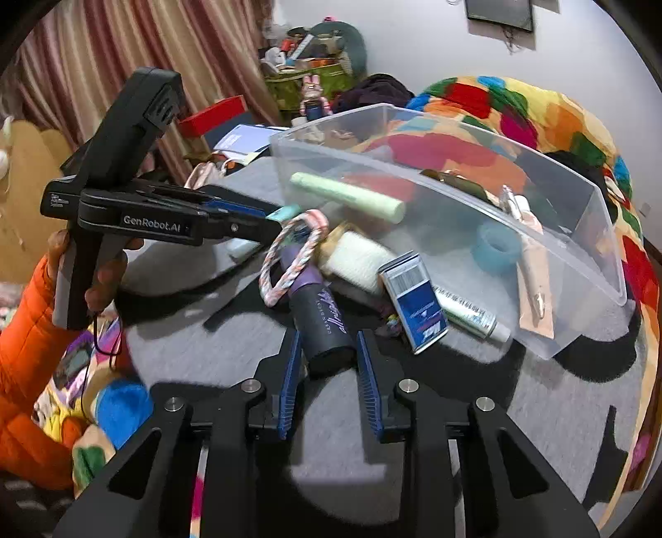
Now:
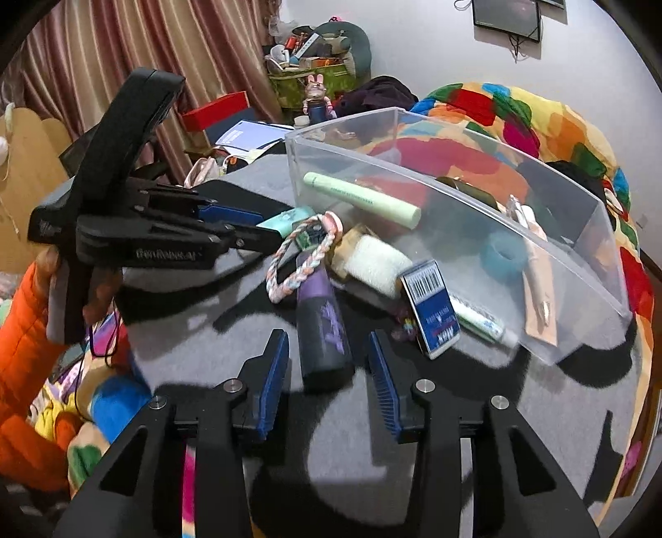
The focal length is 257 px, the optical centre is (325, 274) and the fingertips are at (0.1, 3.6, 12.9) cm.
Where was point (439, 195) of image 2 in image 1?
[423, 189]
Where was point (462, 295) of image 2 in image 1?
[450, 289]
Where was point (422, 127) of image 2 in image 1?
[416, 123]
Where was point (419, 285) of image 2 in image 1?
[400, 280]
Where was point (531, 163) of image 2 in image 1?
[529, 154]
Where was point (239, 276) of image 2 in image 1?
[228, 277]
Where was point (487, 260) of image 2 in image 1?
[478, 253]
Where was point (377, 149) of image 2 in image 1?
[370, 147]
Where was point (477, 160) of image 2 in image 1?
[473, 153]
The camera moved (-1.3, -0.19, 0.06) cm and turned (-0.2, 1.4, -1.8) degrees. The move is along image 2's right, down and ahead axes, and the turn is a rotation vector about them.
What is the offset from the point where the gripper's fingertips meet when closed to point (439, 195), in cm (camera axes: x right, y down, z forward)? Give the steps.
In image 1: (423, 189)
Lens distortion: too large to triangulate
Depth: about 12.1 cm
Right of the camera: about 6.0 cm
Down from the camera: about -4.1 cm
From the fingertips = (right, down, depth) - fingertips = (6.0, -4.1, 12.1) - (0.1, 3.6, 12.9) = (5.9, -7.7, -0.8) cm
Between the fingers? no
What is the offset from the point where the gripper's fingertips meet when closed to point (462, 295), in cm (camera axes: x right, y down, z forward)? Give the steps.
In image 1: (450, 289)
Lens distortion: too large to triangulate
Depth: about 14.6 cm
Right of the camera: about 8.7 cm
Down from the camera: about 1.3 cm
From the fingertips = (right, down, depth) - fingertips = (8.7, 1.3, 14.6) - (0.1, 3.6, 12.9) = (8.6, -2.3, 1.7) cm
Between the fingers? no
